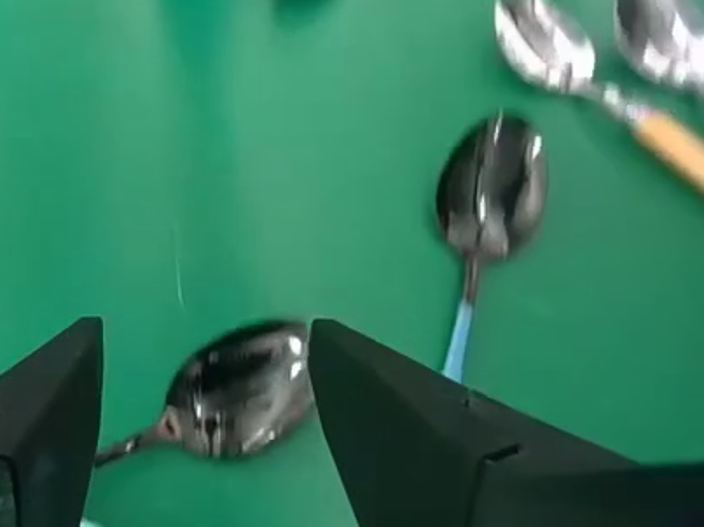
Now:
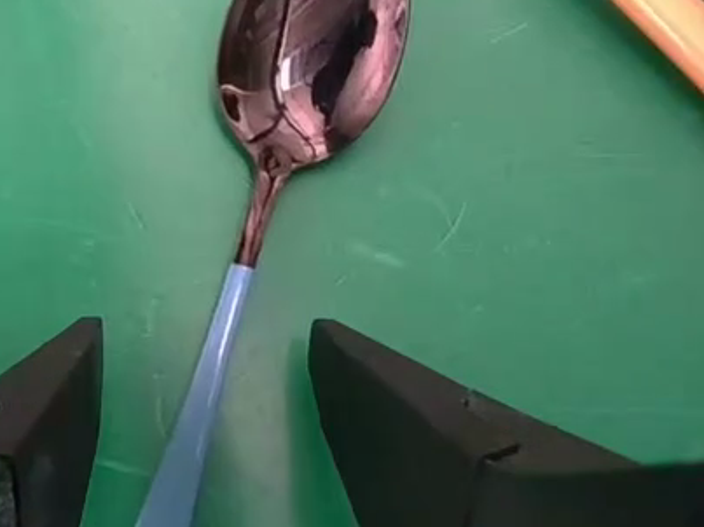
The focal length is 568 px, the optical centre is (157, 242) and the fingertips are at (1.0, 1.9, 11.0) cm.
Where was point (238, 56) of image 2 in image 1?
[449, 197]
